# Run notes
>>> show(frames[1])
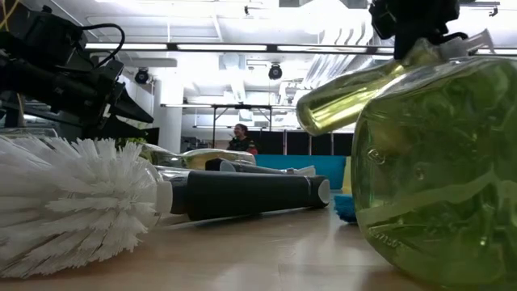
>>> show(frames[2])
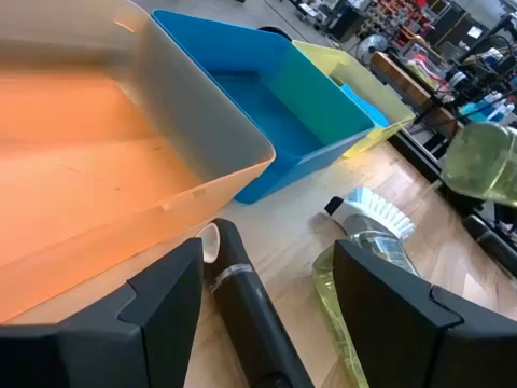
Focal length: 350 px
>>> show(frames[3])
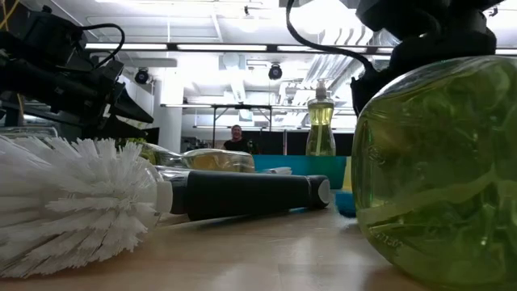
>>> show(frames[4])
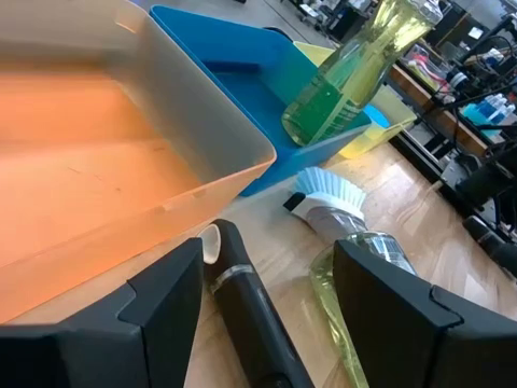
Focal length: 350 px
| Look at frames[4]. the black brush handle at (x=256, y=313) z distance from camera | 19.9 centimetres |
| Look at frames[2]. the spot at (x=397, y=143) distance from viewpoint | 69.2 centimetres |
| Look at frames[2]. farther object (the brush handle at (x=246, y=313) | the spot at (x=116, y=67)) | The spot at (x=116, y=67) |
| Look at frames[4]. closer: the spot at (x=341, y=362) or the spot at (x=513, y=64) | The spot at (x=341, y=362) |
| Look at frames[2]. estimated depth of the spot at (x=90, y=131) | 26.0 centimetres |
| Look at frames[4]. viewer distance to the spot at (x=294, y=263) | 29.8 centimetres |
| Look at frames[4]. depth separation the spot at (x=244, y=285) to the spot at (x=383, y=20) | 15.7 centimetres |
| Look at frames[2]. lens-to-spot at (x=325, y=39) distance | 533.5 centimetres |
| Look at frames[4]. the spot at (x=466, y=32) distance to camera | 445.1 centimetres |
